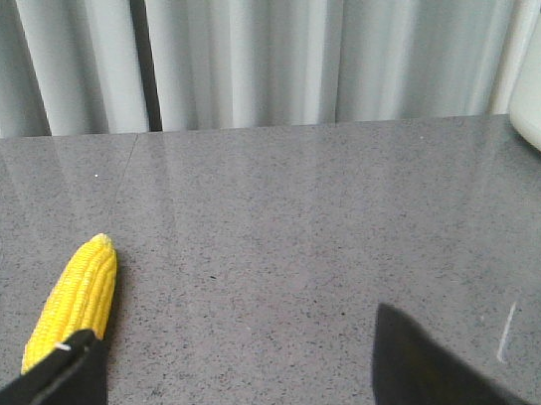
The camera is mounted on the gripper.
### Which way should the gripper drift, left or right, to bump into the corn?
left

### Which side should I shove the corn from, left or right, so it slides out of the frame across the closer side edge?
right

